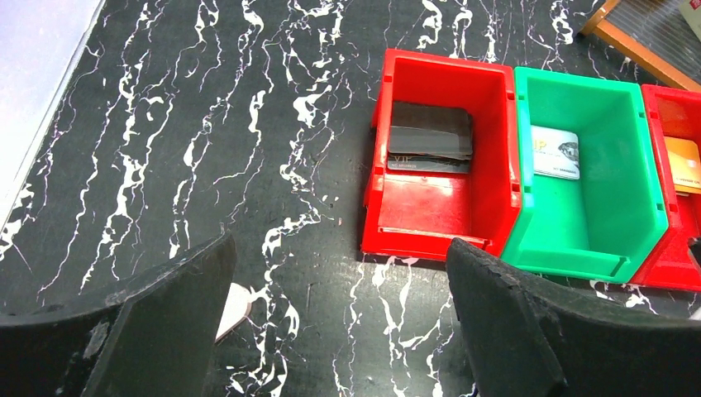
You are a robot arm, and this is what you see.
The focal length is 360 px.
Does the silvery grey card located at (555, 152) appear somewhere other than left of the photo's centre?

yes

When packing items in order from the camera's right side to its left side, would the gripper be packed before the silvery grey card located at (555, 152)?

no

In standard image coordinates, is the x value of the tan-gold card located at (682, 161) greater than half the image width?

yes

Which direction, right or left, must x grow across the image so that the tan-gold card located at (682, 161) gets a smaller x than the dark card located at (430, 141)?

left

